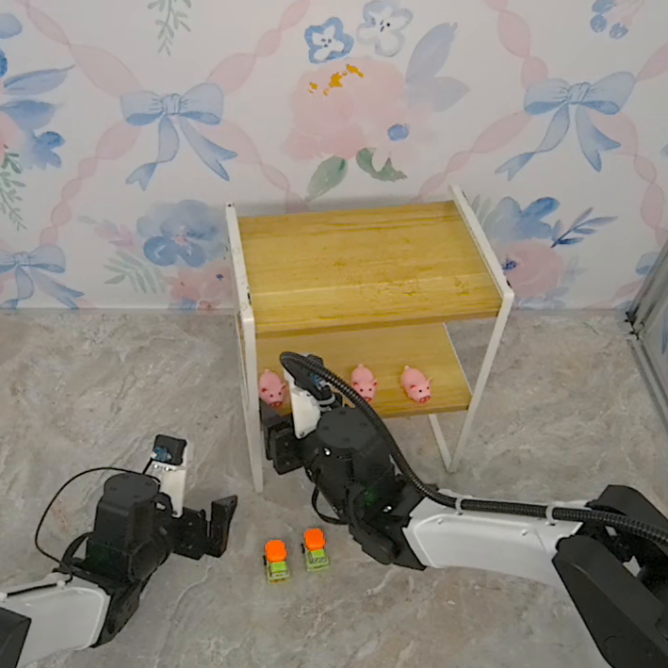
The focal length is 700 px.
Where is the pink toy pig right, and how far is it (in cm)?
(415, 384), 89.4 cm
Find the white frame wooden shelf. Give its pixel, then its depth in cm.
(413, 299), 78.2 cm
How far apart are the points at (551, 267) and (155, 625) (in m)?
0.85
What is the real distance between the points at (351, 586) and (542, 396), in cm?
45.4
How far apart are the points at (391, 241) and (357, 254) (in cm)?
4.9
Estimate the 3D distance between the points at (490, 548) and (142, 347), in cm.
73.1
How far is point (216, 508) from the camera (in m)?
0.84
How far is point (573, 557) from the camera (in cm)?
50.2
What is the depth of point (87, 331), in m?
1.21
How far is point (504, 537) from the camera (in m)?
0.58
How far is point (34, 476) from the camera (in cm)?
102.3
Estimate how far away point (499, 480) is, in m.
1.02
